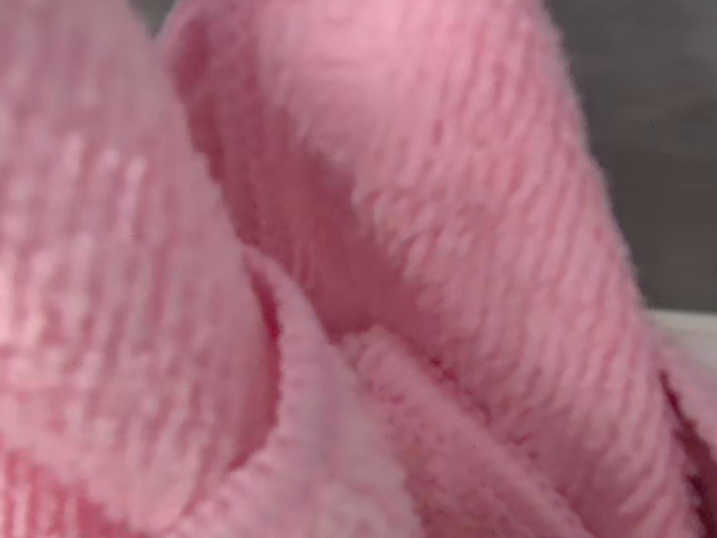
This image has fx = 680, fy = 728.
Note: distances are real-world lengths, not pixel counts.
The point at 645,353 and the point at 582,488 sit about 15 millimeters from each other.
The range from the camera to the point at 666,280 is 76 millimeters.
The point at 582,488 appears at a camera distance of 72 millimeters.
In camera coordinates, the point at 454,393 has a depth of 74 millimeters.
